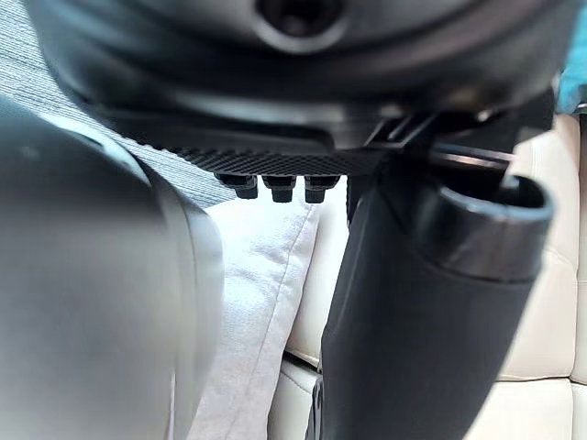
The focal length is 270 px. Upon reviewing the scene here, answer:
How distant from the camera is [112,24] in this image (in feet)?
0.13

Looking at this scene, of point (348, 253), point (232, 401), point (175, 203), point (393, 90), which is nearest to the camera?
point (393, 90)

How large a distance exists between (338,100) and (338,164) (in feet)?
0.07

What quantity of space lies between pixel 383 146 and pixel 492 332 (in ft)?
0.14

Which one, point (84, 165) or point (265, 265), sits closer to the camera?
point (84, 165)

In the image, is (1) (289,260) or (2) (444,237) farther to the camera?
(1) (289,260)

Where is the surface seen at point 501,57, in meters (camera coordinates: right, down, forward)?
(0.032, -0.029, 0.044)

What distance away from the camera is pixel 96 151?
0.200ft

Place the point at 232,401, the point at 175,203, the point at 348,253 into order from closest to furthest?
the point at 348,253
the point at 175,203
the point at 232,401

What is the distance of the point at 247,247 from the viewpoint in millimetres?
300

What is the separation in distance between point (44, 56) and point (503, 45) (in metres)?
0.08

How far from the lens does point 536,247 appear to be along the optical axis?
0.162ft

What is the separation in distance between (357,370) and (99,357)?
2.35 inches

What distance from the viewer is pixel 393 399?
6.1 centimetres

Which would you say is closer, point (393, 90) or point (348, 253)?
point (393, 90)

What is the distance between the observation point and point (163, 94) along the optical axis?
48 mm

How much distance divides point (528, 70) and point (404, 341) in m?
0.05

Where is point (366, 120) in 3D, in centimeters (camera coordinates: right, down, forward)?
(1.1, -2.1, 5.1)

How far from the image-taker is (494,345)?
0.05 meters

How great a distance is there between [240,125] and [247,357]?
27.2 centimetres

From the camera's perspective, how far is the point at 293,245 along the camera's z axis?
12.47 inches

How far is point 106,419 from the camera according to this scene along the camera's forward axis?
2.51 inches

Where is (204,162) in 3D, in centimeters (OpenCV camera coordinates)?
(-2.8, -2.0, 7.5)
